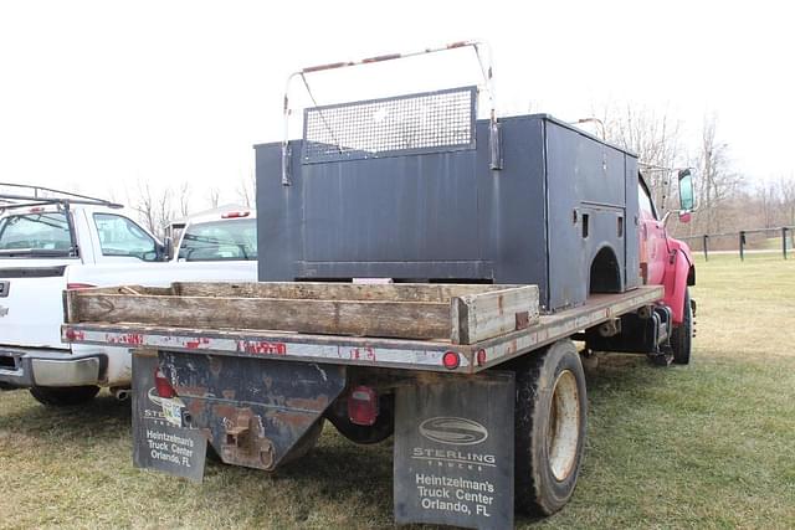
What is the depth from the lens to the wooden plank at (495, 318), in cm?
292.8
